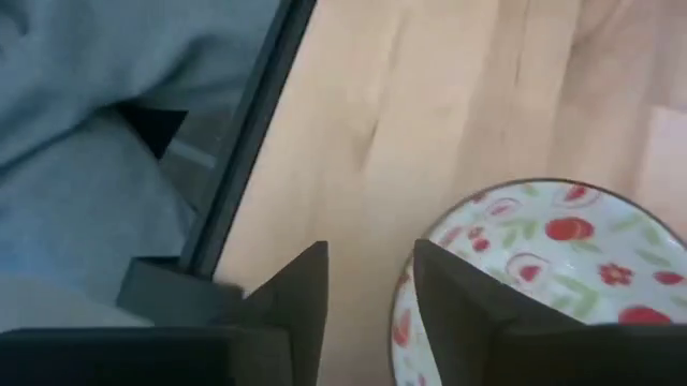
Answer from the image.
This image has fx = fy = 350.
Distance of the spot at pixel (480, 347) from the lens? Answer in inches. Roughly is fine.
3 inches.

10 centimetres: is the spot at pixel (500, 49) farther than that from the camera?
Yep.

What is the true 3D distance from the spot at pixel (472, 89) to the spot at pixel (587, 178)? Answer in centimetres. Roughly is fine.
8 centimetres.

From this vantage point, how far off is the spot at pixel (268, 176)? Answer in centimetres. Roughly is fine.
19 centimetres.

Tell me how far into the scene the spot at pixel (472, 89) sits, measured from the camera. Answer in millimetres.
197 millimetres.

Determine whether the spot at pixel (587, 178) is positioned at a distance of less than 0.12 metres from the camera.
Nope.

